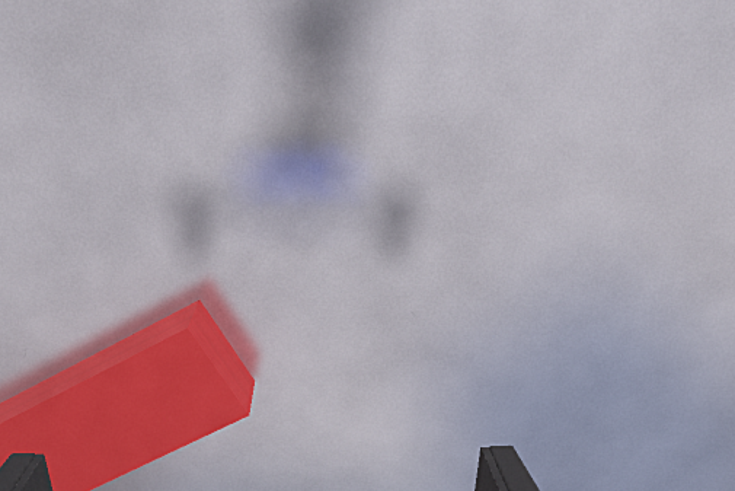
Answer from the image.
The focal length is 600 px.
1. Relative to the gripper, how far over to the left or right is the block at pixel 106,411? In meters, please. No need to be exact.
left: 0.06m
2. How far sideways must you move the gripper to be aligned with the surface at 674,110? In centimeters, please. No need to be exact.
right: 13cm
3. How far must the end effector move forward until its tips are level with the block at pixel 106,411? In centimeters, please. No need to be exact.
7cm
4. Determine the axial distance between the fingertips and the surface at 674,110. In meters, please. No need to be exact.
0.09m
